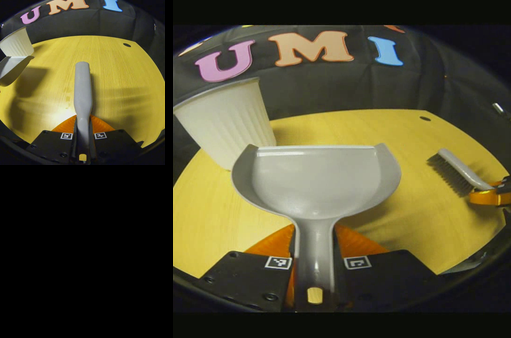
the surface at x=368, y=260 depth estimate (millimetres) = 71
depth diff the yellow wooden counter at x=214, y=216 - the surface at x=343, y=239 (millimetres) = 79
relative depth the surface at x=290, y=176 wrt the surface at x=304, y=268 (millimetres) = 86
the dustpan at x=315, y=180 camera range (millimetres) = 174
estimated depth of the surface at x=265, y=187 (millimetres) = 158
